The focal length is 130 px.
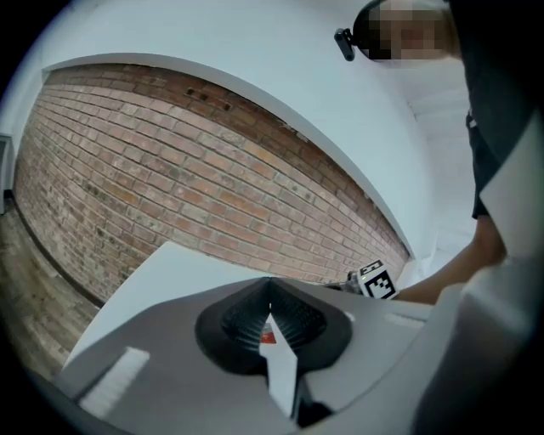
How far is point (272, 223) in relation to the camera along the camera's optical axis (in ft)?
1.897

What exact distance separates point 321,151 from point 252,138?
13.75 inches

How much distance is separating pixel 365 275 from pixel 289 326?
20.0cm

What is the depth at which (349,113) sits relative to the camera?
430 mm

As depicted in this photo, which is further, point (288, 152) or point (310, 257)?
point (310, 257)

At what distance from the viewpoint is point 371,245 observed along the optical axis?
89.1 cm

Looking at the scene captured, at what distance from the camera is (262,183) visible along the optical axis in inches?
20.85

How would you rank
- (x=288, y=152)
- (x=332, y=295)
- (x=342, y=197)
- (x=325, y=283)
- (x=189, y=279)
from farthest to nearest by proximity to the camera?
(x=325, y=283)
(x=342, y=197)
(x=288, y=152)
(x=189, y=279)
(x=332, y=295)

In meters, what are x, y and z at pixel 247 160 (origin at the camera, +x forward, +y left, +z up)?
(0.491, 0.091, 0.236)

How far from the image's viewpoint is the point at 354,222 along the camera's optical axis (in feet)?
2.482

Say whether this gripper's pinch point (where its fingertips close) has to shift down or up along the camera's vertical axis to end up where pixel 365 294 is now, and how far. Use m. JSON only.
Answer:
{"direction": "down", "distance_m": 0.077}

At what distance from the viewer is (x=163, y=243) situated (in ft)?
1.449

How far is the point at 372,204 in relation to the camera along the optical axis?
2.603ft

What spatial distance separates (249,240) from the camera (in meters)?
0.560

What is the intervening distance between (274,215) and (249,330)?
50.8cm

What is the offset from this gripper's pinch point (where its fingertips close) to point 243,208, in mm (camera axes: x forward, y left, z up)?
(416, 119, 92)

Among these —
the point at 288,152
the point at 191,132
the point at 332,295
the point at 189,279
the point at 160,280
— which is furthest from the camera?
the point at 288,152

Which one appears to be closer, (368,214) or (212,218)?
(212,218)

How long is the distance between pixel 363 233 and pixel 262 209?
2.567ft

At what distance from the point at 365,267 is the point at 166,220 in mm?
661

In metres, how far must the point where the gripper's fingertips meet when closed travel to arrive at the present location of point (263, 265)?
0.533

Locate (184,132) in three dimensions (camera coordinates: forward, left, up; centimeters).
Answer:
(39.1, 33.4, 33.7)

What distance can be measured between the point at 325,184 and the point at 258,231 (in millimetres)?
416

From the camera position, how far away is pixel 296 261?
26.19 inches

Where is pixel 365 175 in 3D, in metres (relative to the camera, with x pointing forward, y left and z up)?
(0.526, -0.466, 0.208)

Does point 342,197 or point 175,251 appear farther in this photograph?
point 342,197

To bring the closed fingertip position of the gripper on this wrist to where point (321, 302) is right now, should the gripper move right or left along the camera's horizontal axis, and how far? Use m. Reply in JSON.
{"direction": "right", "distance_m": 0.020}
